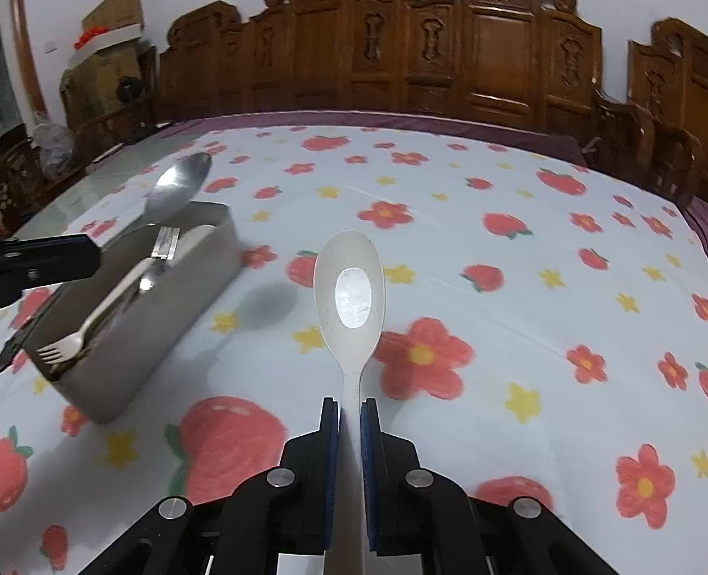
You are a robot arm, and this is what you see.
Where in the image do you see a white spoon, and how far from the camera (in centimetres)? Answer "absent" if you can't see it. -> (348,288), 16.0 cm
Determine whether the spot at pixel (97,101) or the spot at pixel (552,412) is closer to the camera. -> spot at pixel (552,412)
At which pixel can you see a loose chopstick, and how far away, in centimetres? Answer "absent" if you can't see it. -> absent
